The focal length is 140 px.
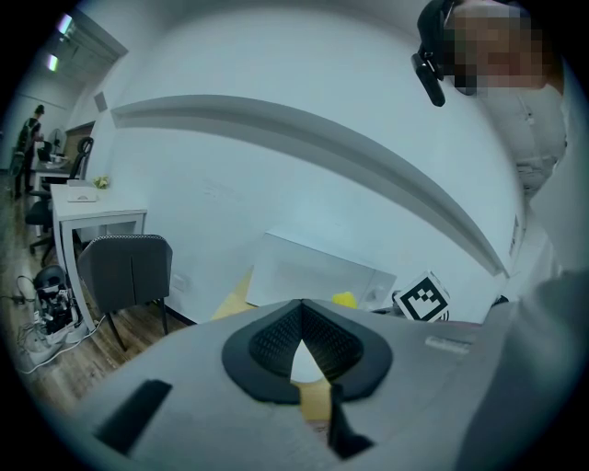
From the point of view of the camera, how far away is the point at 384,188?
0.656 m

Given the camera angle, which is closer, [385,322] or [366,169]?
[385,322]

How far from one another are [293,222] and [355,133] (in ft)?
1.639

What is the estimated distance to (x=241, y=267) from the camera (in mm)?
734

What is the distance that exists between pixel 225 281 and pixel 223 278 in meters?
0.020

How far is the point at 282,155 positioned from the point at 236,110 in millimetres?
383

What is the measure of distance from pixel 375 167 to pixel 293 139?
454mm

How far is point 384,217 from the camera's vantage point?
68.0 centimetres

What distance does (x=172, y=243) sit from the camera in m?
0.721

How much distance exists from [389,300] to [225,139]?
4.492 feet

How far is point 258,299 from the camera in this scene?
1.331ft

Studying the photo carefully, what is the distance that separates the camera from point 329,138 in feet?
2.006

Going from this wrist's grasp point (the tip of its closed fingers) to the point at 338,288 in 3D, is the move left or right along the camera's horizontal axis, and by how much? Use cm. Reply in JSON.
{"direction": "right", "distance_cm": 12.0}

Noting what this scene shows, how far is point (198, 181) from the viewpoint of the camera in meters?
0.662

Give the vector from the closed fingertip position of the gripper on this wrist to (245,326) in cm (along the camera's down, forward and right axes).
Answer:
(-0.1, -4.2, -3.7)

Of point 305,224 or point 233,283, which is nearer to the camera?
point 305,224

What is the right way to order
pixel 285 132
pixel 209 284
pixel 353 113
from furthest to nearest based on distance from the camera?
1. pixel 209 284
2. pixel 285 132
3. pixel 353 113

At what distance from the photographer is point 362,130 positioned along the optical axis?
47.3cm

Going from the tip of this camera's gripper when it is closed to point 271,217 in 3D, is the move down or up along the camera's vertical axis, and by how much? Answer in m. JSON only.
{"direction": "up", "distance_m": 0.137}

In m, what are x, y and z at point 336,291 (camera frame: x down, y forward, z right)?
(0.176, 0.400, 0.123)

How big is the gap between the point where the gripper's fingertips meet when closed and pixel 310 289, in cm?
31.1

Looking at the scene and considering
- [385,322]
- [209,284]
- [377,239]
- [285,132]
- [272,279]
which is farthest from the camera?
[209,284]

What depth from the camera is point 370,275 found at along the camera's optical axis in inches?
15.49

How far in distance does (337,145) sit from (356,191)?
0.259 meters

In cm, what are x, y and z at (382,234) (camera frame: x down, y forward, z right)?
(0.0, 69.5, 47.4)

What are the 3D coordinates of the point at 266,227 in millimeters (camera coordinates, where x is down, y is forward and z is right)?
(-33, 697, -153)
